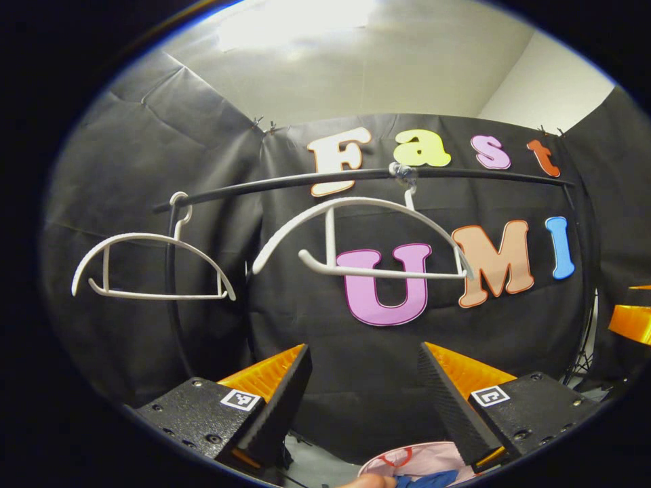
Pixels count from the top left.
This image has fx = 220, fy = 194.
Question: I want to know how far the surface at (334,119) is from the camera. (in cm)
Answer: It's 84.1 cm away.

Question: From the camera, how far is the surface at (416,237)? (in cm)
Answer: 63.9 cm.

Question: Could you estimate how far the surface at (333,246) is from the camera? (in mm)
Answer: 163 mm or so.

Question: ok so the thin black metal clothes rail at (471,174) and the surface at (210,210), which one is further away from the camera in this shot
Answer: That's the surface at (210,210).

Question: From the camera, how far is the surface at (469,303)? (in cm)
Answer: I'd estimate 55.0 cm.

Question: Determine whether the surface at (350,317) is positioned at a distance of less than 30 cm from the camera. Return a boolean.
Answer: false

